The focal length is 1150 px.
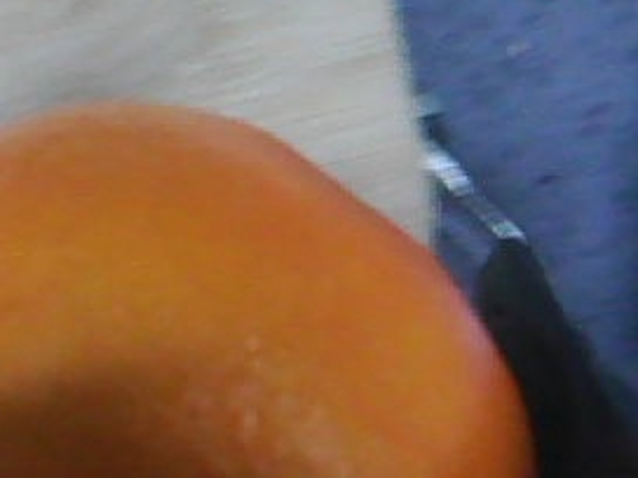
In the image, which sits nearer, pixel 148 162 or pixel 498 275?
pixel 148 162

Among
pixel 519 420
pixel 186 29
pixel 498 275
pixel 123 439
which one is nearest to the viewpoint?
pixel 123 439

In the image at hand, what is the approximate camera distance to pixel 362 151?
0.673ft

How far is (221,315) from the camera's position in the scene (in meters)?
0.086

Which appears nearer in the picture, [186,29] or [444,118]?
[186,29]

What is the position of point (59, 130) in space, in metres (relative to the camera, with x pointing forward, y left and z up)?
(0.099, 0.023, 0.009)

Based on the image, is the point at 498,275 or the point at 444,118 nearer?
the point at 498,275

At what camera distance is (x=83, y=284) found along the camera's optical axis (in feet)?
0.278

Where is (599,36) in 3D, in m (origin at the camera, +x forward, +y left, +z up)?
(0.230, -0.054, 0.040)

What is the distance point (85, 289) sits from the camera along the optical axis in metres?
0.085

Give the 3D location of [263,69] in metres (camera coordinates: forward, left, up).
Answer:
(0.202, 0.009, 0.030)

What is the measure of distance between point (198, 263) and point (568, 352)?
0.035 metres

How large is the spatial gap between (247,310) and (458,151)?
0.470ft

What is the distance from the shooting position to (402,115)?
0.679 feet

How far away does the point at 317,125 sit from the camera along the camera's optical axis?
0.668 ft

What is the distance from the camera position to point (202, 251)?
0.289 feet

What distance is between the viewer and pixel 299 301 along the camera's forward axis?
0.290 ft

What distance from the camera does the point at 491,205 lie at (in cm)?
22.4

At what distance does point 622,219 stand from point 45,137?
153 mm

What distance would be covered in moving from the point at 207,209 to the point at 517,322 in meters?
0.038

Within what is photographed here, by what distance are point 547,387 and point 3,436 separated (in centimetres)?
4.9

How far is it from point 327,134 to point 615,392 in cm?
11.3

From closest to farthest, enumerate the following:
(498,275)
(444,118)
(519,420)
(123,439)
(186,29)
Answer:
1. (123,439)
2. (519,420)
3. (498,275)
4. (186,29)
5. (444,118)
